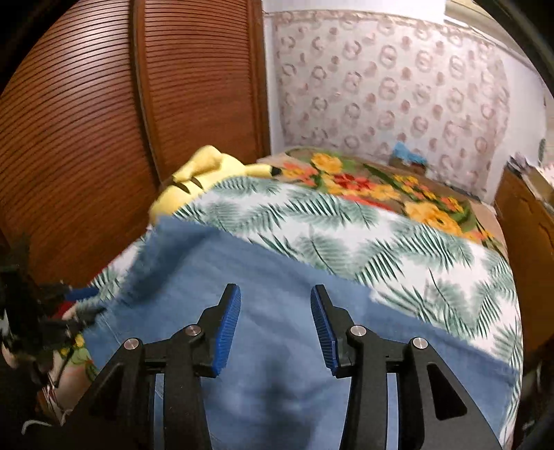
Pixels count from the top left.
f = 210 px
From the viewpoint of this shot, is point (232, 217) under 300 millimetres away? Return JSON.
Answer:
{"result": false}
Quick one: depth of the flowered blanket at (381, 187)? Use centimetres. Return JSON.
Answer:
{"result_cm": 98.2}
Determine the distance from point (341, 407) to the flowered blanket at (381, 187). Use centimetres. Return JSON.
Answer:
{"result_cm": 104.6}
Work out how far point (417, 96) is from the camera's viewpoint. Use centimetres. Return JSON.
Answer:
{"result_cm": 113.2}
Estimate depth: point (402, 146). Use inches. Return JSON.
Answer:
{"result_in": 57.0}
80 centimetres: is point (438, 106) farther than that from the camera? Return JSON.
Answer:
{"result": true}
